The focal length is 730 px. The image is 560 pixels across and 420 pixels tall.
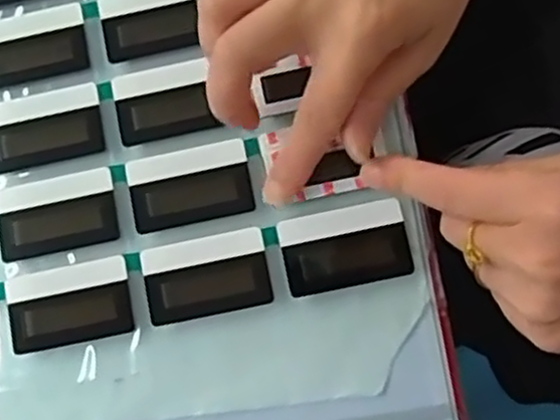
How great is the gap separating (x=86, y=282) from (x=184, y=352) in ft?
0.173

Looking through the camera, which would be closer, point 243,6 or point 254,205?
point 243,6

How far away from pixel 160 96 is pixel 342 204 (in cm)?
9.6

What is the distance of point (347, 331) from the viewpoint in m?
0.314

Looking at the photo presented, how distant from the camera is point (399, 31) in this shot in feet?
0.943

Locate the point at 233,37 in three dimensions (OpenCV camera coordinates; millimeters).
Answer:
(-18, -66, 282)

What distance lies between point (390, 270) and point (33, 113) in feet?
0.581

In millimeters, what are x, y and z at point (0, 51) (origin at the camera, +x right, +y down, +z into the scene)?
(-131, -74, 342)

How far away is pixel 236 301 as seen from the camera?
316 millimetres

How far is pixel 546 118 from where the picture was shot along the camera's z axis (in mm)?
606

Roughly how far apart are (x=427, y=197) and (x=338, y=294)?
57 mm

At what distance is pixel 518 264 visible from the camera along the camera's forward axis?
0.276 m

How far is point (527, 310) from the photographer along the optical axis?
0.281 meters

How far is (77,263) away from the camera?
0.324 metres

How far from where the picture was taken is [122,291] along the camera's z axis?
0.319m

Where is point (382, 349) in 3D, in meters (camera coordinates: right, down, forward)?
(0.044, 0.060, 0.316)

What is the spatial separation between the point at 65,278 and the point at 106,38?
0.370ft

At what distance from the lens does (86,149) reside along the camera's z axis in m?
0.333

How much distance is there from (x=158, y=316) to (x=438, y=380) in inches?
4.86

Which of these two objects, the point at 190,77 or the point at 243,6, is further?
the point at 190,77
